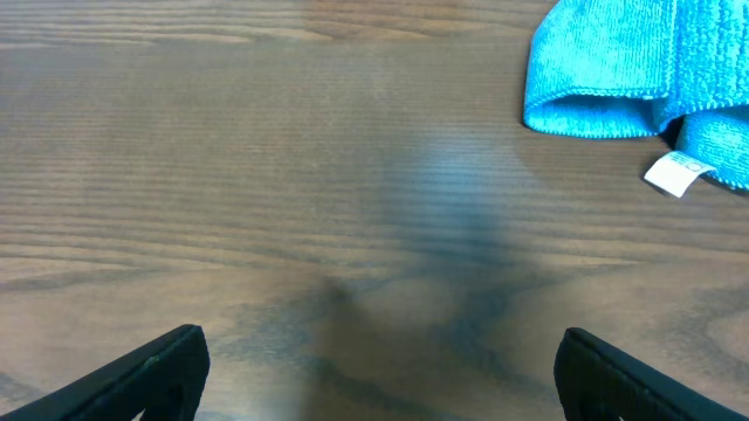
Where does the blue cloth at pixel <638, 63> sit laterally compared with the fingertips? Answer in mm.
Right: 135 mm
The white tag at pixel <677, 168>, left or right of the fingertips, and how much? Answer in mm.
Right: 173 mm
My camera shows the blue cloth at pixel <638, 63>; should I move up or down in this frame to point straight at it?
Up
Given the gripper's current pointing direction, how far ahead of the fingertips is the blue cloth at pixel <638, 63>? Answer in mm.
136 mm
